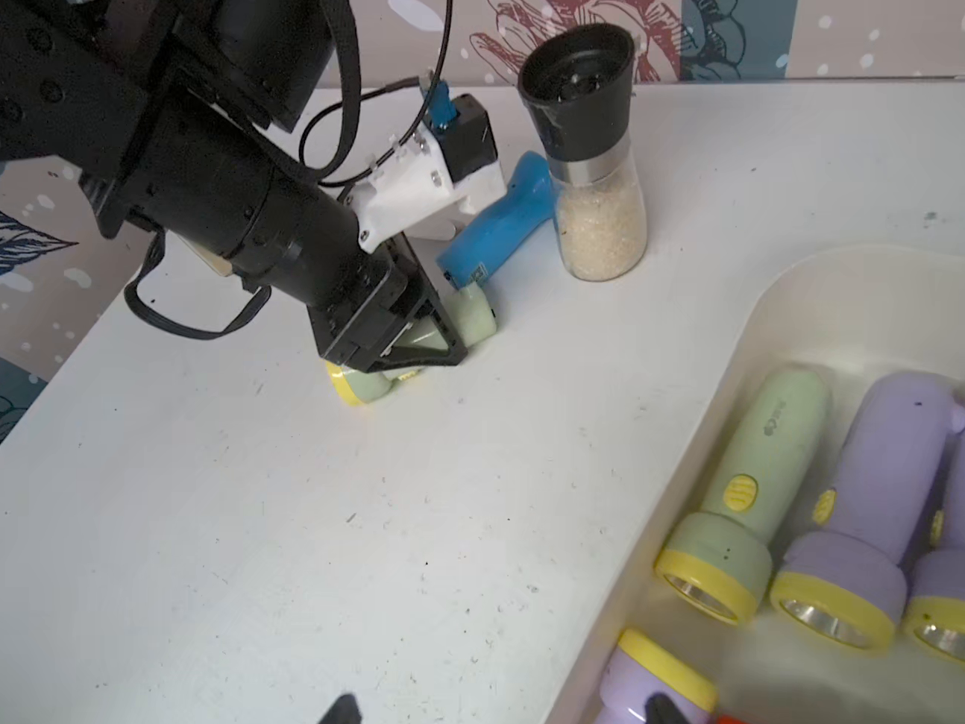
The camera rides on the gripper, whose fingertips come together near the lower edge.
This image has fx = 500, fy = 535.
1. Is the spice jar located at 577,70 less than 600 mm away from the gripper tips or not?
yes
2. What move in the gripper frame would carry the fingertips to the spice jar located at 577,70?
right 39 mm, up 131 mm, forward 269 mm
